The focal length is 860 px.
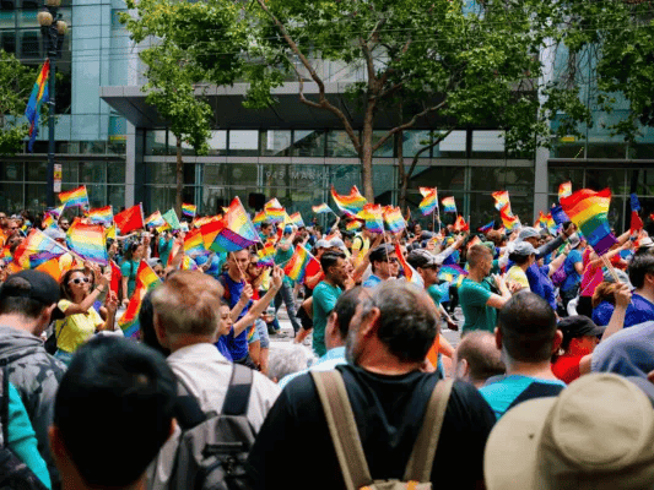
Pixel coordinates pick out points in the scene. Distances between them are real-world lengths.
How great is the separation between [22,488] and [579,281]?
34.1ft

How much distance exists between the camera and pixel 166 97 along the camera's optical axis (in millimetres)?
28591

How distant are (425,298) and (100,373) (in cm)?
120

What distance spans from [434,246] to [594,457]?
11935mm

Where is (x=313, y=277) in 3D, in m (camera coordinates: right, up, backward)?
(-0.16, -0.40, -10.45)

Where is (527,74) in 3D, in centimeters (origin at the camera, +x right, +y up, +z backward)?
(645, 552, -2765)

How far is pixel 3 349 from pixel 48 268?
466 cm

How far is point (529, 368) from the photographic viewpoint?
3555 millimetres

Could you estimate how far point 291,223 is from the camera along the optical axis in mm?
18324

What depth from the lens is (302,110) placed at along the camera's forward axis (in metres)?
35.3

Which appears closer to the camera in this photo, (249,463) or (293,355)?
(249,463)

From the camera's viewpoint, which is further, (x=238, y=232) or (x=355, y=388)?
(x=238, y=232)

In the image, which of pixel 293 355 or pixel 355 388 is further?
pixel 293 355

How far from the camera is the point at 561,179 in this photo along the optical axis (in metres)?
32.2

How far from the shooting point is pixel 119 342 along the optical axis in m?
2.26

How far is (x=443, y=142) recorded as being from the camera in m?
34.7

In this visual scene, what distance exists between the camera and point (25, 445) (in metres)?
3.31

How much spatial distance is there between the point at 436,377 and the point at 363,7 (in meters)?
23.7

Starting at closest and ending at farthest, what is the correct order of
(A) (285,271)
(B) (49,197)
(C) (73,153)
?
(A) (285,271), (B) (49,197), (C) (73,153)

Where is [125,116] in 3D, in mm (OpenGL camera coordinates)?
(-8965, 5714, -38438)

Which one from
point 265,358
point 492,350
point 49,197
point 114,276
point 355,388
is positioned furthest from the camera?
point 49,197

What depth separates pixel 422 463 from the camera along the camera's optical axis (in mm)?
2600

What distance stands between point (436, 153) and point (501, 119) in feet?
22.6
